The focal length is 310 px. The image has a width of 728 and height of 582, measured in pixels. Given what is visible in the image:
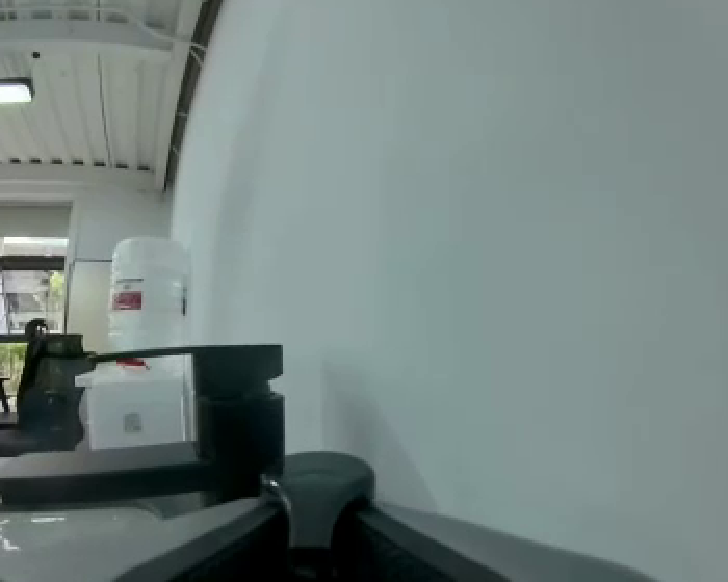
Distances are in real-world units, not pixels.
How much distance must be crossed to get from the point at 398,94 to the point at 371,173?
0.139 feet

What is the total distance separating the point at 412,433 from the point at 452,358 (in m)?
0.038

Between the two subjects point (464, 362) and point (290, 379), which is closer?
point (464, 362)

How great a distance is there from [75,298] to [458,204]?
345.5 cm

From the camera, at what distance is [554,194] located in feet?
0.291

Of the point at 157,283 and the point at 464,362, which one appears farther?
the point at 157,283

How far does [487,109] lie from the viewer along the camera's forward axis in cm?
10.9

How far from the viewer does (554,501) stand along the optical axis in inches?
2.87

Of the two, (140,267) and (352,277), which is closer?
(352,277)

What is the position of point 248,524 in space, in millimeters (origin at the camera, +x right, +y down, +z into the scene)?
(-31, 65, 68)

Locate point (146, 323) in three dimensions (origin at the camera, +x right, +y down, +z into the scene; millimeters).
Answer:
(-677, 83, 836)

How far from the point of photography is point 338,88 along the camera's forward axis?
203mm

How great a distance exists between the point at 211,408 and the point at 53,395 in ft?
6.920

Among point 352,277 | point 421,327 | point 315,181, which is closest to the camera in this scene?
point 421,327

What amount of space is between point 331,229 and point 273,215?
0.390 ft

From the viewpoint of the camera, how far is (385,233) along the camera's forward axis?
15.2cm

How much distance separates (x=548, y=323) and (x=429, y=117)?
0.326 feet

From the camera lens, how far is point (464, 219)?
4.55 inches

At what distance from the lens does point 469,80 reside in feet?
0.381

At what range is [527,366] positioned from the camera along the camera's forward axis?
90mm

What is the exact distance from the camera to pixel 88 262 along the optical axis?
2.398 metres

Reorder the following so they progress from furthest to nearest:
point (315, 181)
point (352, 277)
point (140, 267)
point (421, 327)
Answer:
point (140, 267) → point (315, 181) → point (352, 277) → point (421, 327)

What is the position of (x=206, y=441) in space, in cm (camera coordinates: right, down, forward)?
(-7.7, 7.4, 13.0)
